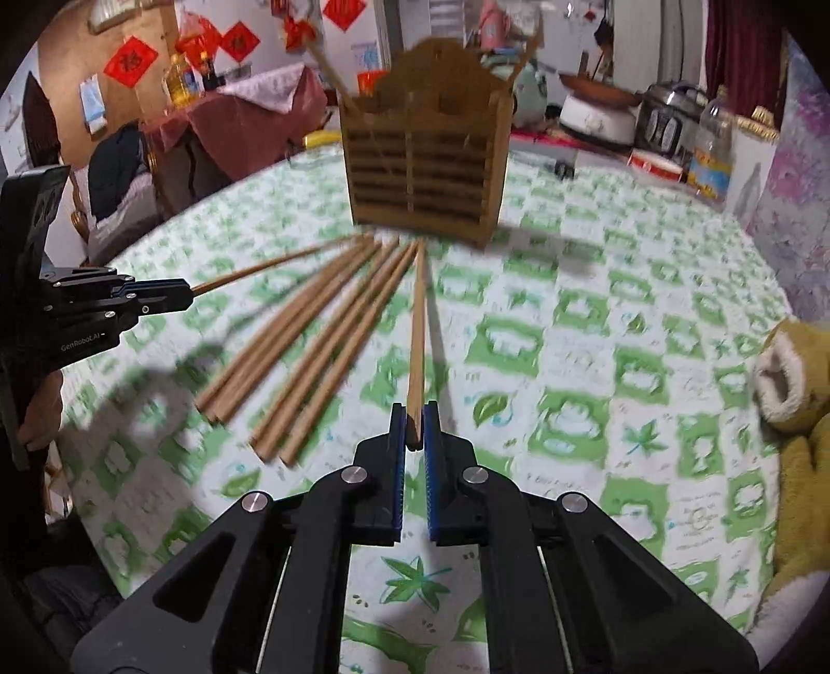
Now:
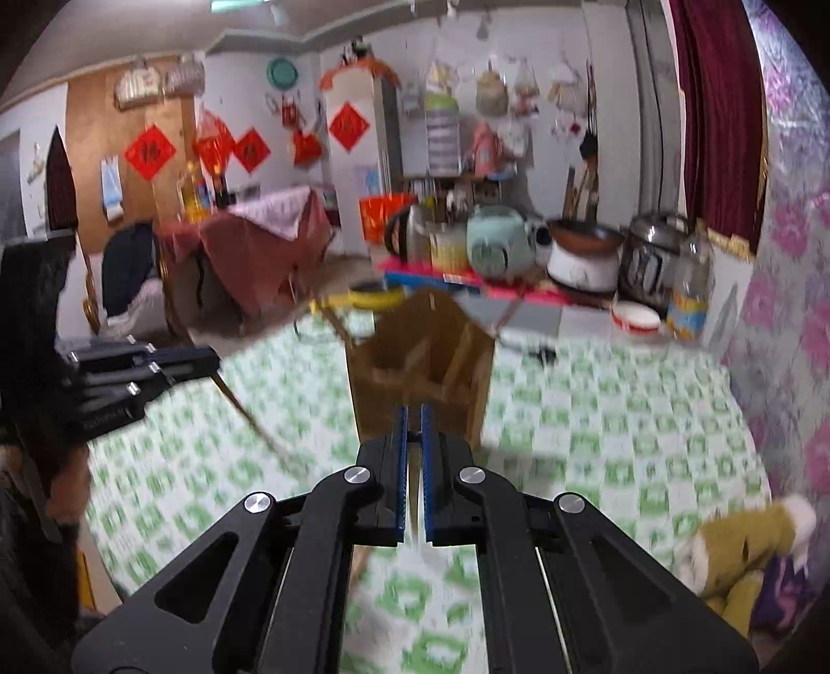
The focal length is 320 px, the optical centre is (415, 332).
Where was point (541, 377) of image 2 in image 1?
[561, 185]
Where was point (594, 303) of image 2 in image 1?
[611, 154]
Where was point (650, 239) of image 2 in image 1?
[669, 102]
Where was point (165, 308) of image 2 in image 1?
[156, 198]
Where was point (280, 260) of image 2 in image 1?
[275, 135]
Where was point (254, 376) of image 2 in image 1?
[239, 198]
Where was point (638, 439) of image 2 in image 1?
[677, 250]
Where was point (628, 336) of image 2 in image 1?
[650, 178]
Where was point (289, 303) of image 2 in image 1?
hidden
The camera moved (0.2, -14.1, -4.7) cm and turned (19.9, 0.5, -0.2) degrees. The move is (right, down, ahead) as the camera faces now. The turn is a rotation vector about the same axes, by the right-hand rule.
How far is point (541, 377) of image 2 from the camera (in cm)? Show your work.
Same point in image 1: (561, 185)
Lens distortion: too large to triangulate
Depth ≈ 49.9 cm
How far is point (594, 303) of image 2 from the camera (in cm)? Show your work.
Same point in image 1: (611, 154)
Lens distortion: too large to triangulate
Depth ≈ 81.0 cm
